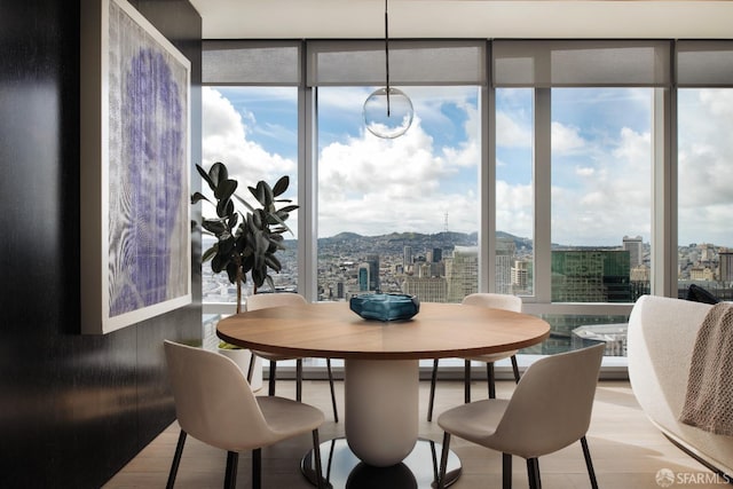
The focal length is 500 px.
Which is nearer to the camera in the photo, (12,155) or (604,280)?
(12,155)

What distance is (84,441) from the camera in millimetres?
2088

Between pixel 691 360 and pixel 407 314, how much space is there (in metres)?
1.28

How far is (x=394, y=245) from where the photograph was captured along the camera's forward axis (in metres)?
4.18

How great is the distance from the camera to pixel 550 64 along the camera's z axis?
3979mm

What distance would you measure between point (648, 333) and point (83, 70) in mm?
2973

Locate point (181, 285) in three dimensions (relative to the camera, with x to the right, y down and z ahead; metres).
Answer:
(-1.13, 0.25, 3.05)

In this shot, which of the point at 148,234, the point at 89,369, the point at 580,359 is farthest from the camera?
the point at 148,234

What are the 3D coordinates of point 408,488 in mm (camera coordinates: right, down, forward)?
(180, 1049, 2145)

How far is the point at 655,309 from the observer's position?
2.62 m

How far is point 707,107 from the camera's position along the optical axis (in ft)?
13.5

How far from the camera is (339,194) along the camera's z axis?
416 cm

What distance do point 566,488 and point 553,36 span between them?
324 cm

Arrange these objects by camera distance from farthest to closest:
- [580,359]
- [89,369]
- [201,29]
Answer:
[201,29] > [89,369] > [580,359]

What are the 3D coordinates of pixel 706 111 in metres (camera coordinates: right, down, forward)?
(2.79, -1.09, 4.10)

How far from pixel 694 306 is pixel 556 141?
2.13 meters

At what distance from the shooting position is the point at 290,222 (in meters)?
4.12

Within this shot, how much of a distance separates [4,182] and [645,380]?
304cm

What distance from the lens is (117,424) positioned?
7.80 feet

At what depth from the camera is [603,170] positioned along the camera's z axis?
4160 millimetres

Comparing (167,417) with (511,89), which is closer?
(167,417)

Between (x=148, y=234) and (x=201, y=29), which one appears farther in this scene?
(x=201, y=29)

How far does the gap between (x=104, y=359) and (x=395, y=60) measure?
300 cm
